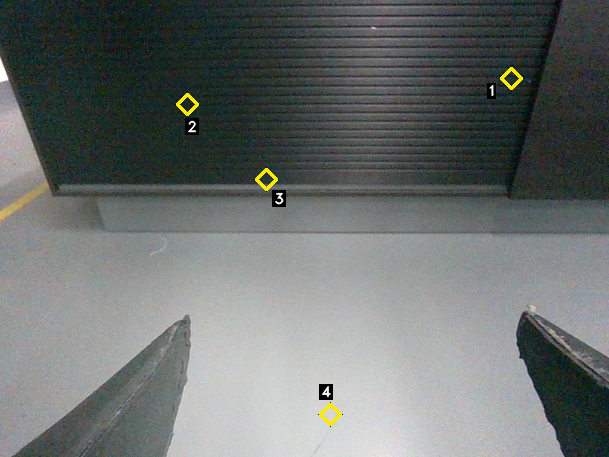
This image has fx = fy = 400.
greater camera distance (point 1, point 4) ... point 1
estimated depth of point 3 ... 111.9 cm
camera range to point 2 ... 102.7 cm
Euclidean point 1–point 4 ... 86.3 cm
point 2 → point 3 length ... 28.0 cm
